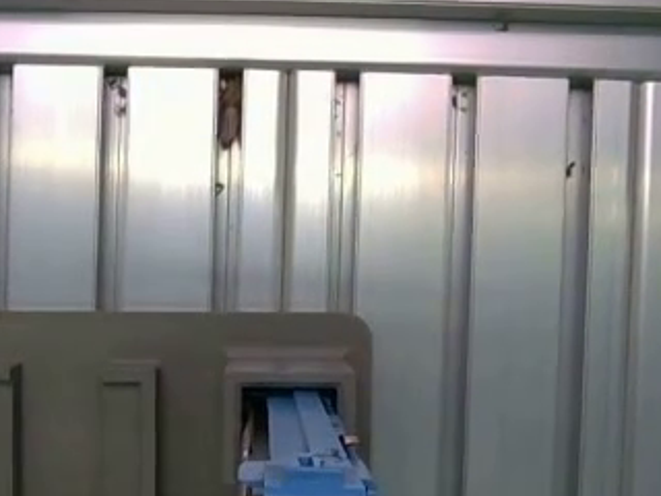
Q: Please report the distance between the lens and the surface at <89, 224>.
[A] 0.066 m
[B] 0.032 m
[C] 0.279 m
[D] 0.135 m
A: C
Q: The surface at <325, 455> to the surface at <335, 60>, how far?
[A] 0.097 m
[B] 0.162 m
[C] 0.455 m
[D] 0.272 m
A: B
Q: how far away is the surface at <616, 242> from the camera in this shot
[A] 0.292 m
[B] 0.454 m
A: A
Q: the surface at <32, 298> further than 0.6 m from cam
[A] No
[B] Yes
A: A
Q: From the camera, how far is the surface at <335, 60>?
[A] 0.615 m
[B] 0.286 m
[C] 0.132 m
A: B
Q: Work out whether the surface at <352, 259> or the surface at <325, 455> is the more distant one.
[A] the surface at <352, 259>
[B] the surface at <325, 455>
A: A
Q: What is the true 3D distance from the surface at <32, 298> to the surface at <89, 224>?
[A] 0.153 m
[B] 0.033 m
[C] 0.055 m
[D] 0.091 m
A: B
